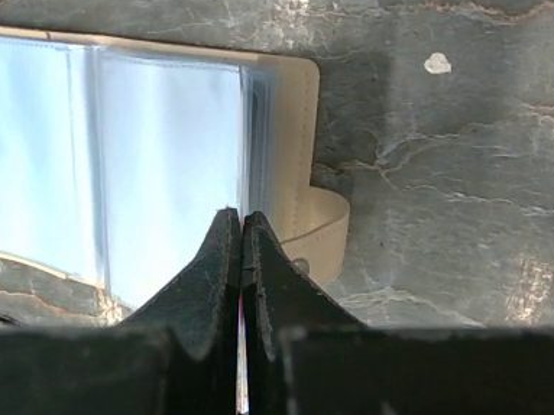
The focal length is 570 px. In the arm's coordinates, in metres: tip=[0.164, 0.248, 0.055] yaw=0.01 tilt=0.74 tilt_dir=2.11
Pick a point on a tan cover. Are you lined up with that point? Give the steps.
Tan cover: at (311, 214)
Going straight down, the gripper lands at: (297, 178)
Gap right in the image: about 0.005 m
Gap up in the image: about -0.012 m
Image right, in the arm's axes = (cos(yaw), sin(yaw)) = (cos(0.01), sin(0.01)) = (1.000, 0.010)
Image up, in the arm's axes = (-sin(yaw), cos(yaw)) = (-0.010, 1.000)
Move = gap right * image right + gap up * image up = 0.005 * (1.000, 0.010) + (-0.012) * (-0.010, 1.000) = (0.005, -0.012) m
Goal = tip + move = (0.164, 0.248) + (0.005, -0.012) = (0.169, 0.236) m
Length of the move = sqrt(0.005^2 + (-0.012)^2) = 0.013 m
Lined up (within 0.02 m)? 0.013 < 0.02, so yes
